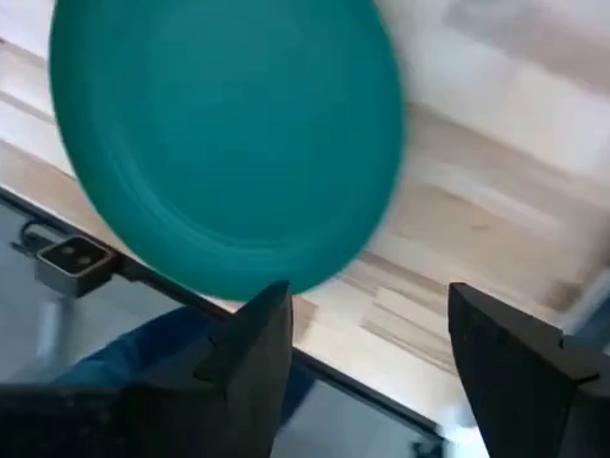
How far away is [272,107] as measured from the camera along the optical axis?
0.286 metres

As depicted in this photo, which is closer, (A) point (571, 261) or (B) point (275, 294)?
(B) point (275, 294)

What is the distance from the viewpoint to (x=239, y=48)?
0.919ft

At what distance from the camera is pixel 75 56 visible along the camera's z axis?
0.989 feet

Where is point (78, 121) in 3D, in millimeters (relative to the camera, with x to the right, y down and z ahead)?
(-168, -80, 317)

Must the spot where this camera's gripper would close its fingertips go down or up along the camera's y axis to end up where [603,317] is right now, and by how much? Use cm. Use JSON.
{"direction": "down", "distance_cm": 3.6}

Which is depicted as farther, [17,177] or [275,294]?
[17,177]

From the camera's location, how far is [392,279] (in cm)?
30.6

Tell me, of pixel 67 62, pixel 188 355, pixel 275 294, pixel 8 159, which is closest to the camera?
pixel 188 355

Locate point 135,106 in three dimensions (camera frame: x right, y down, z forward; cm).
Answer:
(-12.6, -9.2, 31.7)

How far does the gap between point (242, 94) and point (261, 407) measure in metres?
0.251

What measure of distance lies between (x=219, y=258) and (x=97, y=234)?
0.462 ft

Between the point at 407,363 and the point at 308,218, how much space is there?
14.4 cm

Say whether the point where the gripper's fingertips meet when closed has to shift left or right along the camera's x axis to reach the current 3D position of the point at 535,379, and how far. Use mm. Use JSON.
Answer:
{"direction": "right", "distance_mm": 19}

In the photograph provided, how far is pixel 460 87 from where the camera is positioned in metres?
0.246

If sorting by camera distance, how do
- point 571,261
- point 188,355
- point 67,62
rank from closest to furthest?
point 188,355 < point 571,261 < point 67,62

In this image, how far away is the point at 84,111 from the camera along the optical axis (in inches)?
12.52

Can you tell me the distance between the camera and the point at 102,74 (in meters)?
0.312

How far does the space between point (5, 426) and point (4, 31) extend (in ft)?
1.371

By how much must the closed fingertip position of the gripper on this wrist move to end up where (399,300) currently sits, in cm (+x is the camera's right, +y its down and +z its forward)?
(5.4, 3.6, 20.2)

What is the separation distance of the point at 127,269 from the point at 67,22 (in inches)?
8.05

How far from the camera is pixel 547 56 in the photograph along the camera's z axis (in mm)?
225

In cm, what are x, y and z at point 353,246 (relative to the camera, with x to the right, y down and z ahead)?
(3.4, 1.2, 27.8)

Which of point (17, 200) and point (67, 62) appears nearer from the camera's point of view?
point (67, 62)

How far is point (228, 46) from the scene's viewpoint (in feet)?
0.925

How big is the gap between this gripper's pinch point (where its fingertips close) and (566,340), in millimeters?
48

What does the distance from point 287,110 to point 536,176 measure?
0.167m
